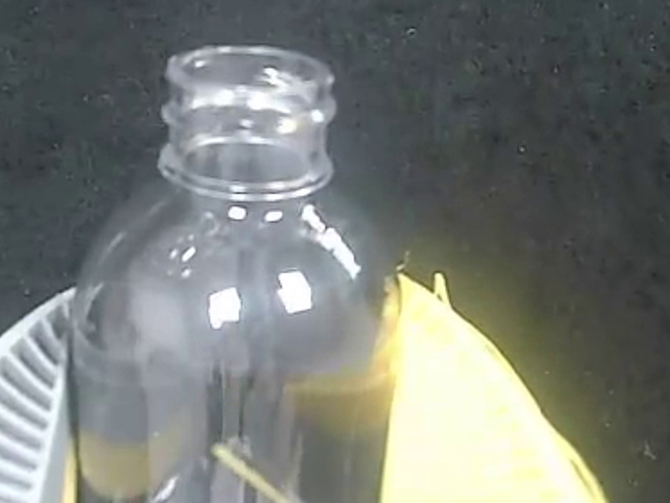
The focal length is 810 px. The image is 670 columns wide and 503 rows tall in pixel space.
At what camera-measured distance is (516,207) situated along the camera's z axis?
0.759ft

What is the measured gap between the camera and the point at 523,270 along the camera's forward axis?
22.8cm

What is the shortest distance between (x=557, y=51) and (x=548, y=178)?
3.6 cm

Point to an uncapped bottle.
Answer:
[245, 130]

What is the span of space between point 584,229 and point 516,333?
1.43 inches

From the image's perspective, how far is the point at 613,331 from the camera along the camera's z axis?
9.45 inches

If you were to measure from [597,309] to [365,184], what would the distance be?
0.247 ft

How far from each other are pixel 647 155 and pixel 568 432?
0.269ft

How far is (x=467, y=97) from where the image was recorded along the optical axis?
22.5cm

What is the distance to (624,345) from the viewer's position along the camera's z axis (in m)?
0.241

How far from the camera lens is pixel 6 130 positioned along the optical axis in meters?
0.181

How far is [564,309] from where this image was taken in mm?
235

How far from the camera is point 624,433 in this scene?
24.0 cm

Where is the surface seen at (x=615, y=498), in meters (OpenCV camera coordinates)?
(0.075, 0.066, 0.238)

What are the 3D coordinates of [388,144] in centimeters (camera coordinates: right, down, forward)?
(1.4, -2.8, 21.5)
